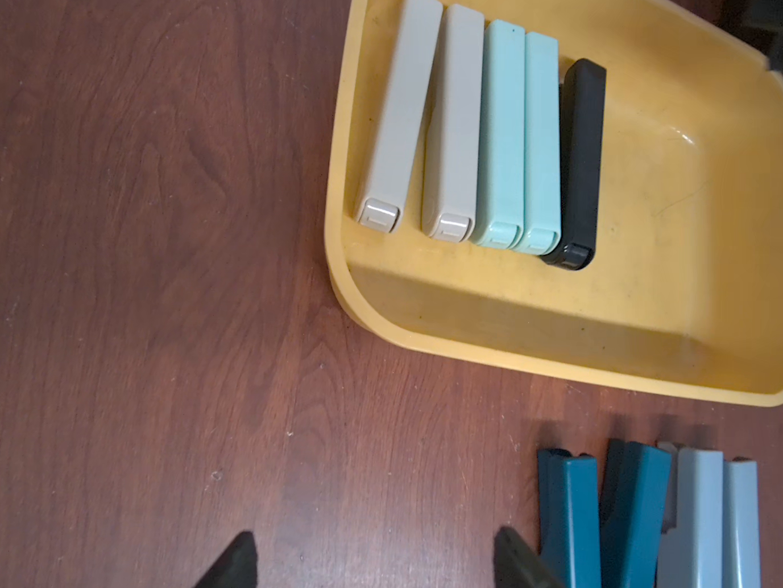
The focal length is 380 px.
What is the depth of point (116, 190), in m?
0.215
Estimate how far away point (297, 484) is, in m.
0.228
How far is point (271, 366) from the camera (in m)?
0.230
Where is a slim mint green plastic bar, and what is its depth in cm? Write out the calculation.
Location: (499, 208)
Edge pixels: (496, 247), (511, 23)
Apparent size = sqrt((511 - 496)**2 + (247 - 23)**2) = 225 px
Actual size ~ 14.6 cm
Distance from the camera = focal length * actual size / apparent size = 380 * 14.6 / 225 = 24.7 cm
